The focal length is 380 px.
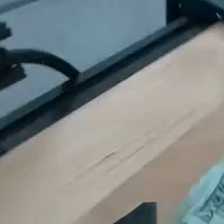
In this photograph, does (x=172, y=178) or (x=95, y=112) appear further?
(x=95, y=112)

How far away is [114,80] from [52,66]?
0.092 feet

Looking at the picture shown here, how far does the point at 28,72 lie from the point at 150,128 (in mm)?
60

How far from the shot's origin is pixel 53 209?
132 mm

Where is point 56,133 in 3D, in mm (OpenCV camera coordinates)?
(-22, 9, 160)

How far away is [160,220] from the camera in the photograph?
0.406 feet

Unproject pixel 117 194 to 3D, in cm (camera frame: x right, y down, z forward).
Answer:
(0.2, 2.9, 13.4)

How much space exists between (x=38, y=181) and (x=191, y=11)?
143 mm

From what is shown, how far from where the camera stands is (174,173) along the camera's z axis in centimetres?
13.8

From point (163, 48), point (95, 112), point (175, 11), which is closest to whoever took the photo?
point (95, 112)

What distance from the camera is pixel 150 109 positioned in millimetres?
166

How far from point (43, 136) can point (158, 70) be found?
0.065 meters

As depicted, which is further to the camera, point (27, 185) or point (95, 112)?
point (95, 112)

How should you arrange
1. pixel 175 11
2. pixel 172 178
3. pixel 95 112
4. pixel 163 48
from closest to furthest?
pixel 172 178
pixel 95 112
pixel 163 48
pixel 175 11

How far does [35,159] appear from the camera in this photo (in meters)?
0.150

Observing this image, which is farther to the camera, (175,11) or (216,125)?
(175,11)

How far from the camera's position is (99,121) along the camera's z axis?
16.3 cm

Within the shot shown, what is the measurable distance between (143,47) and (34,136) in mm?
80

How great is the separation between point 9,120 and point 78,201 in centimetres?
5.1

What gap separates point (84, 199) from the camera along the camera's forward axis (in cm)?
13.4

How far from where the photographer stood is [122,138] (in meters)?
0.154

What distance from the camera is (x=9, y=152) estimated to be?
0.505 feet

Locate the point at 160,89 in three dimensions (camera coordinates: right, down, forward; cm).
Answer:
(2.3, -1.0, 17.5)
